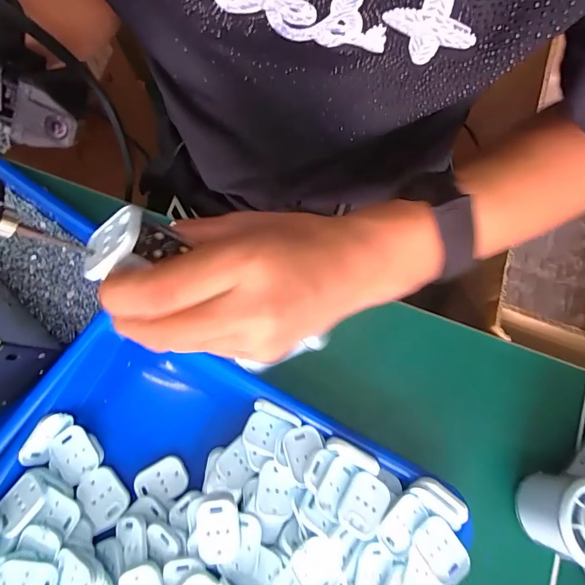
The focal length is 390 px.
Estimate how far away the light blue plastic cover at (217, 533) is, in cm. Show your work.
Edges: (213, 494), (218, 565)
Physical size: about 5.1 cm
Size in pixels = sqrt((218 - 213)^2 + (565 - 494)^2) = 71 px
Depth = focal length * physical size / size in pixels = 390 * 5.1 / 71 = 28.0 cm
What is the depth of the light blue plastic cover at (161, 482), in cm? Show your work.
Edges: (136, 496), (185, 467)
Physical size: about 4.4 cm
Size in pixels = sqrt((185 - 136)^2 + (496 - 467)^2) = 57 px
Depth = focal length * physical size / size in pixels = 390 * 4.4 / 57 = 30.1 cm
